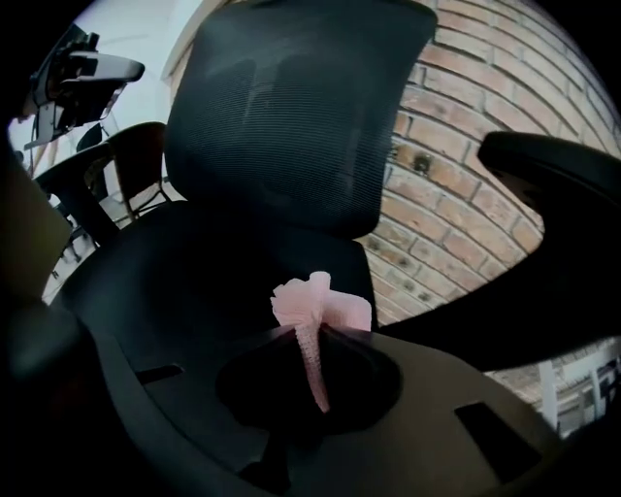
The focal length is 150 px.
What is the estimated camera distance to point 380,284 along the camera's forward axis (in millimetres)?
412

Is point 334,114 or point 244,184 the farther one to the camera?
point 244,184

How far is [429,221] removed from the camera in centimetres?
26.3

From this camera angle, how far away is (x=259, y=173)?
0.730ft

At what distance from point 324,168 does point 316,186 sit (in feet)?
0.107

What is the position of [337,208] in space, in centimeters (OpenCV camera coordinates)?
(4.0, -7.0, 24.5)

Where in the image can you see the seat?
[193,282]

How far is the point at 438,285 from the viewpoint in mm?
302

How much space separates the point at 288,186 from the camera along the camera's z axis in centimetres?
23.4

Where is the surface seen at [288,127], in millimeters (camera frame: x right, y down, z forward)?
(-40, -193, 192)

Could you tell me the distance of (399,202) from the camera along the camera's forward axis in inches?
11.24

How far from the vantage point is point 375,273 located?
40.6cm

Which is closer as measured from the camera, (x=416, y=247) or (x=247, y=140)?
(x=247, y=140)

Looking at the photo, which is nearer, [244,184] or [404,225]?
[244,184]

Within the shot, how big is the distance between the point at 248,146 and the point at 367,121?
0.189 meters

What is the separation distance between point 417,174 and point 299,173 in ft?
0.768

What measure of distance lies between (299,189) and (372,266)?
11.60 inches

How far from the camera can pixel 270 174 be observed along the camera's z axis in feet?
0.736

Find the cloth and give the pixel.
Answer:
(317,303)
